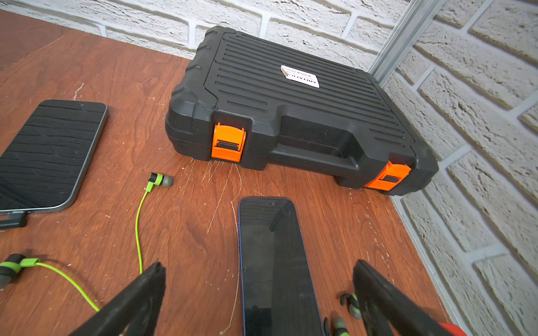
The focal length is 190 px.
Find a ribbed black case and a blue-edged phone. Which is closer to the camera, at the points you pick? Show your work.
Ribbed black case: at (290, 101), depth ≈ 24.2 cm
Blue-edged phone: at (273, 261), depth ≈ 18.9 cm
Compare the depths: 18.9 < 24.2
Answer: blue-edged phone
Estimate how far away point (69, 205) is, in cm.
17.7
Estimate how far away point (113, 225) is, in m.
0.176
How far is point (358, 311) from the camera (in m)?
0.180
